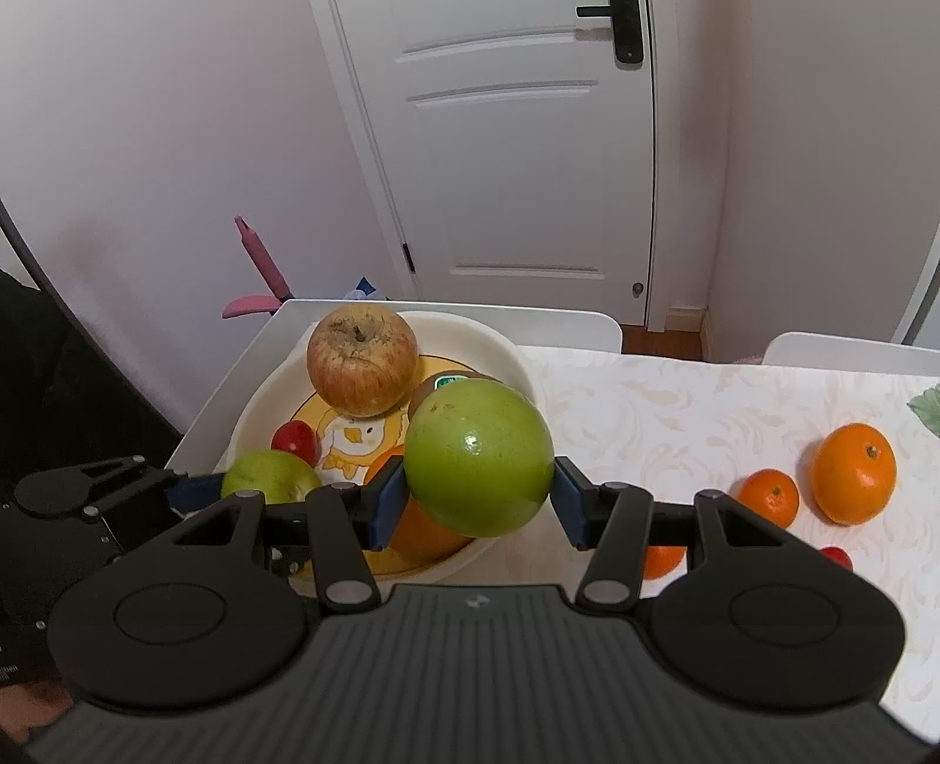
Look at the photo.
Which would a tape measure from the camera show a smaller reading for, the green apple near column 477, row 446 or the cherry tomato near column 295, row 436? the green apple
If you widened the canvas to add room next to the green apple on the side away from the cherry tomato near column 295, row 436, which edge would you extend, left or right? right
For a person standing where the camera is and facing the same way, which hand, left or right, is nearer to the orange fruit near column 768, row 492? right
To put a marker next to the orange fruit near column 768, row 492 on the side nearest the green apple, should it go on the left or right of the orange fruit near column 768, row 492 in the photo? left
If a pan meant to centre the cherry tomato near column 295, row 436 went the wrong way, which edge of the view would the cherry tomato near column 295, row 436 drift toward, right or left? left
